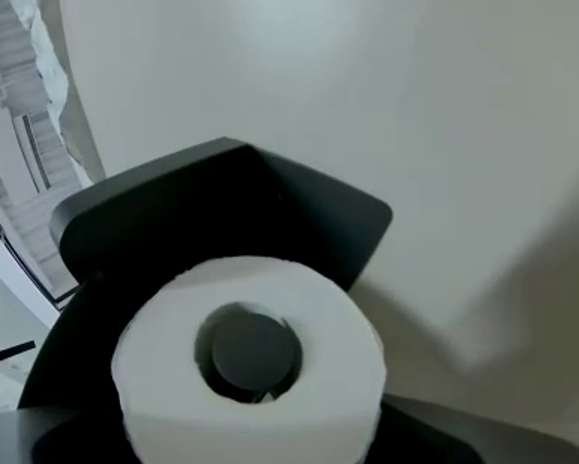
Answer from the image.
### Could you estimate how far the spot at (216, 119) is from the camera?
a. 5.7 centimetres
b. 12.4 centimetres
b. 12.4 centimetres

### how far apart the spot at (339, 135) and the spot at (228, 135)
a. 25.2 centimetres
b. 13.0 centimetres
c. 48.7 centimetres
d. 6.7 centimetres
d. 6.7 centimetres

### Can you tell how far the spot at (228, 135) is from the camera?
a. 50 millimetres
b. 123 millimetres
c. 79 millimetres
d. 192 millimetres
b. 123 millimetres

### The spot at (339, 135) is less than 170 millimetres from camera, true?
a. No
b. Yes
b. Yes

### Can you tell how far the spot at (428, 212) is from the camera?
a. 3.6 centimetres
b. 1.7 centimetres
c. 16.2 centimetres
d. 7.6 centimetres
d. 7.6 centimetres

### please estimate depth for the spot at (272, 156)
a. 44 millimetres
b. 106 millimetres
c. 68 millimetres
b. 106 millimetres

